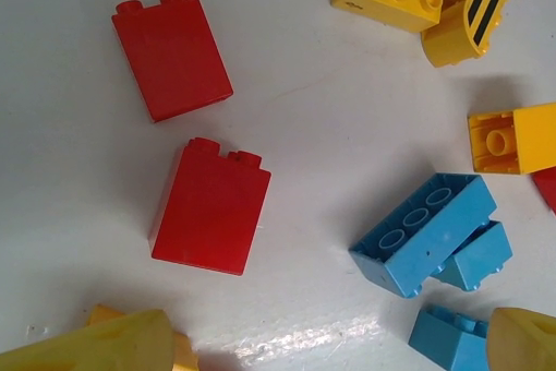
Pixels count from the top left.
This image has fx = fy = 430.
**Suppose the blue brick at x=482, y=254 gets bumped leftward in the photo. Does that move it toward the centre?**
yes

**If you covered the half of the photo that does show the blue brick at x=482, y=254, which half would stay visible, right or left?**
left

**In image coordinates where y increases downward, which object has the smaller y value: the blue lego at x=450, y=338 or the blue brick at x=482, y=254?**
the blue brick

